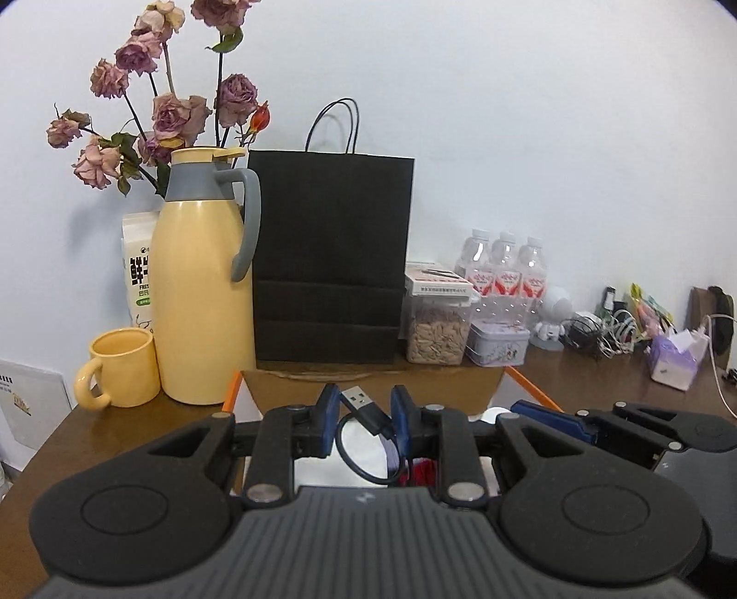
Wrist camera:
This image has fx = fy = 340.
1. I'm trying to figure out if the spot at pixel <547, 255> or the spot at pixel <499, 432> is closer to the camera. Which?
The spot at pixel <499, 432>
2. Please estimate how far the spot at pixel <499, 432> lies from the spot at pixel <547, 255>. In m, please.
0.704 m
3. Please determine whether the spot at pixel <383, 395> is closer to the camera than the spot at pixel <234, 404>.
No
